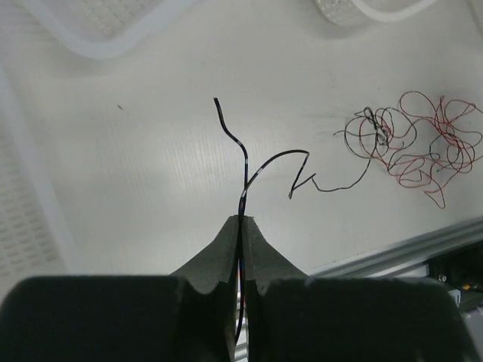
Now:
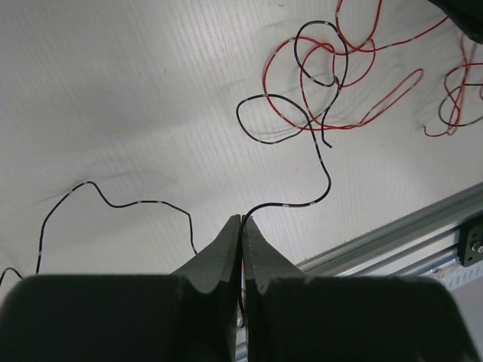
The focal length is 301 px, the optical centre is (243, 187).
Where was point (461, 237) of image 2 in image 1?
[430, 270]
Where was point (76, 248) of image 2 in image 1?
[217, 217]
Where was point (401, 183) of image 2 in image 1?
[388, 218]
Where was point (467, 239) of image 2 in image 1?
[434, 270]
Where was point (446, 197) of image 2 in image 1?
[416, 236]
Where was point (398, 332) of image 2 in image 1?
on the gripper
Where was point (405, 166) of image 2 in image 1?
[390, 207]
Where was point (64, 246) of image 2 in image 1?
[212, 214]
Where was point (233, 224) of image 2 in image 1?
on the gripper
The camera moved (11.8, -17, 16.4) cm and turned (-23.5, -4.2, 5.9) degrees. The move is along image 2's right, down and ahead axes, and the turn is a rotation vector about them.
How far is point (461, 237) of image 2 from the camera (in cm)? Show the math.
Match in image 1: (430, 270)
Lens distortion: small
Corrected for the turn = (430, 270) rotated by (23.5, 4.2, -5.9) degrees = (461, 124)
Disparity in y = 124 − 237 = -113 px
Pixels from centre = 124 − 187 = -63 px
Depth = (focal length × move down − pixels from centre × move ahead) ÷ disparity = (301 × (-17) − (-63) × 16.4) ÷ (-113) = (-5117 − (-1033.2)) ÷ (-113) = -4083.8 ÷ (-113) = 36.1 cm
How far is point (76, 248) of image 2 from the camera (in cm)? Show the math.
Match in image 1: (217, 217)
Lens distortion: small
Corrected for the turn = (217, 217) rotated by (23.5, 4.2, -5.9) degrees = (235, 92)
Disparity in x = 235 − 76 = 159 px
Pixels from centre = 235 − 243 = -8 px
Depth = (focal length × move right − pixels from centre × move ahead) ÷ disparity = (301 × 11.8 − (-8) × 16.4) ÷ 159 = (3551.8 − (-131.2)) ÷ 159 = 3683 ÷ 159 = 23.2 cm
